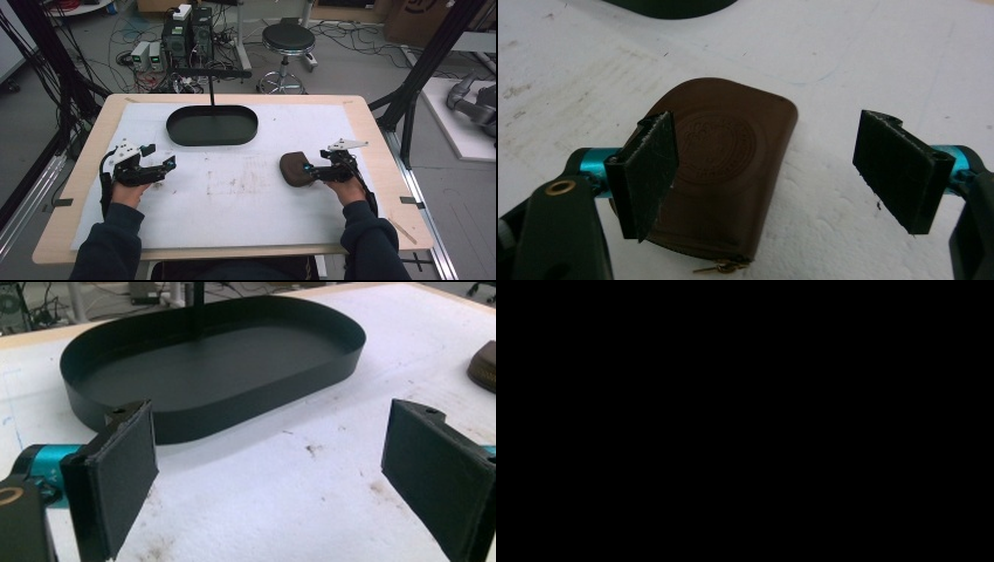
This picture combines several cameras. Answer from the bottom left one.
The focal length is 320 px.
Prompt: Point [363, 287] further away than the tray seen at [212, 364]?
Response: Yep

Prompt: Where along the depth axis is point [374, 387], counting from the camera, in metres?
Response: 0.329

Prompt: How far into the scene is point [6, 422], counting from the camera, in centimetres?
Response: 22.5

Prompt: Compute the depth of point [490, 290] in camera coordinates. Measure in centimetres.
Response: 313.4

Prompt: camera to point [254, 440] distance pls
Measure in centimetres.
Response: 23.8

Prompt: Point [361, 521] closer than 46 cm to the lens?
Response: Yep

